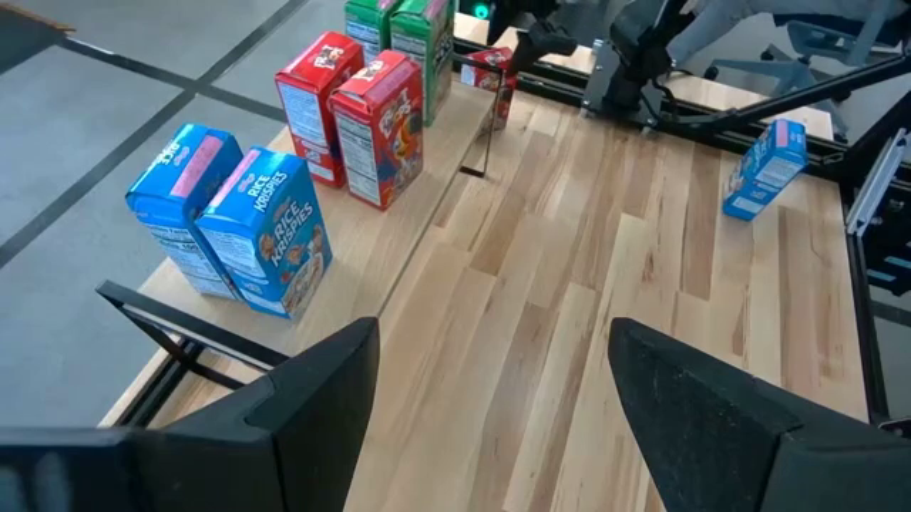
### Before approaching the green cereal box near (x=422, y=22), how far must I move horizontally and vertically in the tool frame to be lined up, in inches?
Aligning the claw with the green cereal box near (x=422, y=22) in the tool frame takes 1.8 in left and 4.6 in up.

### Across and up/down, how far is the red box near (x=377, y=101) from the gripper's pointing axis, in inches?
The alignment correction needed for the red box near (x=377, y=101) in the gripper's frame is 2.9 in left and 1.9 in up.

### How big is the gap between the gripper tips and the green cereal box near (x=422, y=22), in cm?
The green cereal box near (x=422, y=22) is 39.5 cm away.

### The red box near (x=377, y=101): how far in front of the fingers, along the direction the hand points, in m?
0.278 m.

